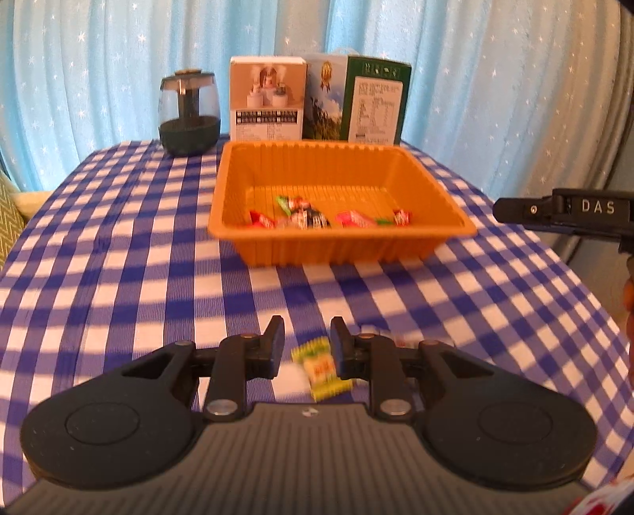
depth reading for the green carton at (x=359, y=105)	438 millimetres.
depth reading for the yellow-green wrapped candy at (x=320, y=366)	211 millimetres.
depth reading for the orange tray at (x=344, y=253)	301 millimetres.
depth reading for pixel (x=376, y=35)	601 millimetres.
depth reading for the white product box at (x=267, y=102)	474 millimetres.
depth reading for pixel (x=377, y=263)	325 millimetres.
distance from camera to pixel (x=404, y=26)	575 millimetres.
